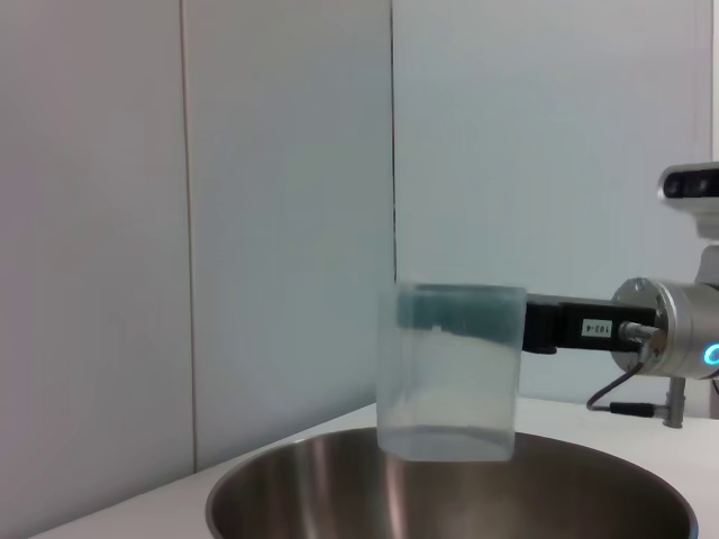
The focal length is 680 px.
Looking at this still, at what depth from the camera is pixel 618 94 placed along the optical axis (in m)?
0.796

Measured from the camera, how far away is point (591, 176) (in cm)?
81.7

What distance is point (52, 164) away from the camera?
0.511 m

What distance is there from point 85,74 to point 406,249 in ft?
1.697

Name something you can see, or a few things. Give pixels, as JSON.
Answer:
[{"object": "cup", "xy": [449, 371]}]

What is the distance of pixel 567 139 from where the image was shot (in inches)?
32.61

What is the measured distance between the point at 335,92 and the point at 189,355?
374 mm

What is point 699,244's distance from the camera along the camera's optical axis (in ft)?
2.500

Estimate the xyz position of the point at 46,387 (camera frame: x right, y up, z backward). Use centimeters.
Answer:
(-22.6, -8.6, -51.2)

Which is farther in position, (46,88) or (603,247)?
(603,247)

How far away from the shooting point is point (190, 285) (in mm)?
629

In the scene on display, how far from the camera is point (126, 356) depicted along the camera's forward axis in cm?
57.0

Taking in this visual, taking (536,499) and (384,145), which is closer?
(536,499)

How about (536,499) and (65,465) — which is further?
(65,465)

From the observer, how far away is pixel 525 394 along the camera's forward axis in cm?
87.6

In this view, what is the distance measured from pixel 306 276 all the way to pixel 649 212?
0.398 metres

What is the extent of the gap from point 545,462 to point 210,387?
1.171 feet

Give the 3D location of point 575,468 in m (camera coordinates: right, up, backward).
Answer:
(0.123, -0.109, -0.381)
